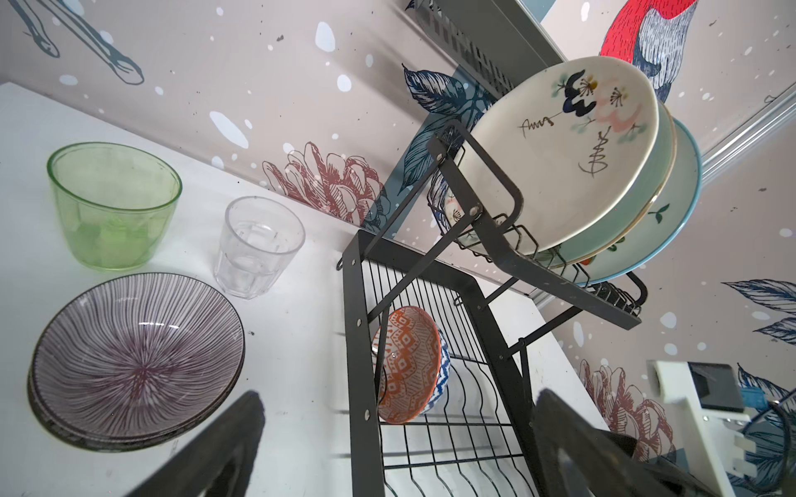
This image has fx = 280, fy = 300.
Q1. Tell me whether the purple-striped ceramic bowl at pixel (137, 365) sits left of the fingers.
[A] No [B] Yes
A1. B

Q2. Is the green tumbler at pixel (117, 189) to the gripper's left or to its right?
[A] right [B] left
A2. B

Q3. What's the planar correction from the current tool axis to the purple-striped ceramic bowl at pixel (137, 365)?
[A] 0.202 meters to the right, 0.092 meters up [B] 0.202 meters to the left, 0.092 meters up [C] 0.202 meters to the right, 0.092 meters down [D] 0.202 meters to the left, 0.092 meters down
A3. D

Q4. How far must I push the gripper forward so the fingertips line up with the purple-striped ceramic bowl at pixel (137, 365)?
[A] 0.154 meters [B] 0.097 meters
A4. B

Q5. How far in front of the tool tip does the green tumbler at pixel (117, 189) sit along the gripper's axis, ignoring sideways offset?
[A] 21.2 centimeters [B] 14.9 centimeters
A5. A

